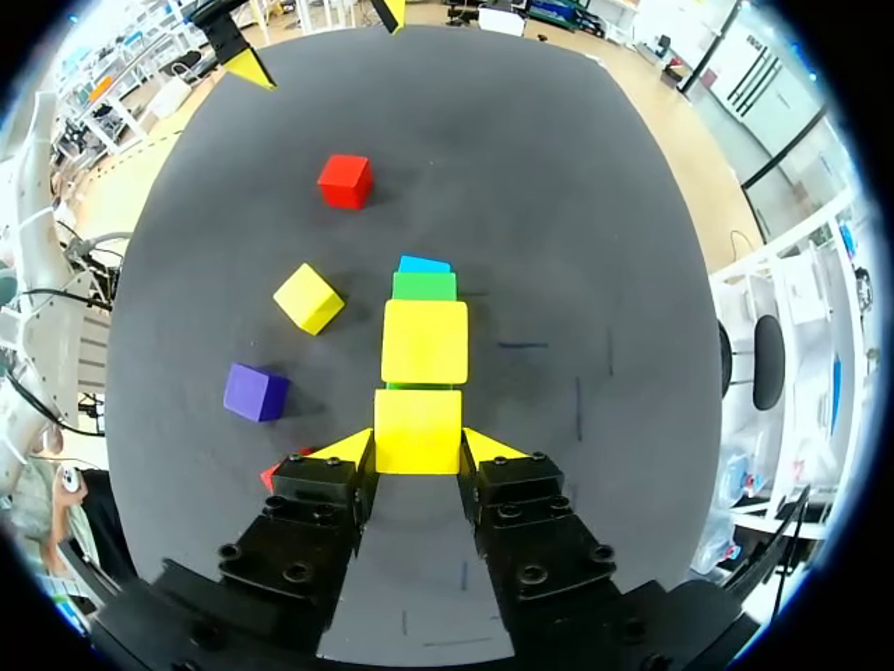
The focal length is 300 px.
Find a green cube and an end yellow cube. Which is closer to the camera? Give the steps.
Green cube: pixel (411, 285), depth: about 13.9 cm
End yellow cube: pixel (416, 422), depth: about 9.3 cm
Depths: 9.3 < 13.9
Closer: end yellow cube
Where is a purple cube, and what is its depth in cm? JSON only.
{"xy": [256, 392], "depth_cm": 15.2}
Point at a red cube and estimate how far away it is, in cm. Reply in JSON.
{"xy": [345, 181], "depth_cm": 18.7}
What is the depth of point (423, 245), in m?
0.21
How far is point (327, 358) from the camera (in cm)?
18.9
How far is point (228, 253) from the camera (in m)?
0.20
